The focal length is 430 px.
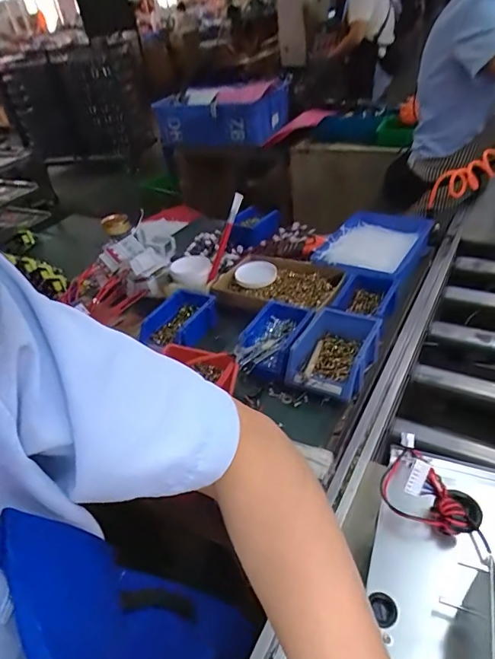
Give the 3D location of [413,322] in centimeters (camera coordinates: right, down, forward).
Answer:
(36.9, -1.6, 96.2)

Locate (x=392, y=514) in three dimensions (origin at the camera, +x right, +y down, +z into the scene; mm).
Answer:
(142, 182, 425)

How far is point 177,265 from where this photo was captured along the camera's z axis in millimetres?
1079

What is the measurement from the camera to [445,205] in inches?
53.22

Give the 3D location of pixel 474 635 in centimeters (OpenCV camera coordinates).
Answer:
(17.7, 23.9, 33.9)

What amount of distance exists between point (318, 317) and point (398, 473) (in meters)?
0.429

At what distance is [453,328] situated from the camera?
933mm

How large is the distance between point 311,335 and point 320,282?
198 millimetres

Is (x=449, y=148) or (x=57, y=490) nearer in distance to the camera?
(x=57, y=490)

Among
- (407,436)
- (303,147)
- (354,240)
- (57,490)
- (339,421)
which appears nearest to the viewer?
(57,490)

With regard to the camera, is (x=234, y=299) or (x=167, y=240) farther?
(x=167, y=240)

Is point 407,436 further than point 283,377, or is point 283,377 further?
point 283,377

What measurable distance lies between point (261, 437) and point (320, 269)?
0.775m

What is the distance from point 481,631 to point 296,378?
0.458 meters

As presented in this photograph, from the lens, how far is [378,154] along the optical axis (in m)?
1.718

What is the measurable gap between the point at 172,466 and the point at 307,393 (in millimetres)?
535

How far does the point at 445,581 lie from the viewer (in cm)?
40.9

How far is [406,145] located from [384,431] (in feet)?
3.965

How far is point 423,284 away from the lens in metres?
1.079

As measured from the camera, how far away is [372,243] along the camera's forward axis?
3.642 ft

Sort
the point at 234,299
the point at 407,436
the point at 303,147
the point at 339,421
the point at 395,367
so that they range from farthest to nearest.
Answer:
1. the point at 303,147
2. the point at 234,299
3. the point at 395,367
4. the point at 339,421
5. the point at 407,436

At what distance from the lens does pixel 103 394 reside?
247 millimetres

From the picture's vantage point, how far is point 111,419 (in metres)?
0.249
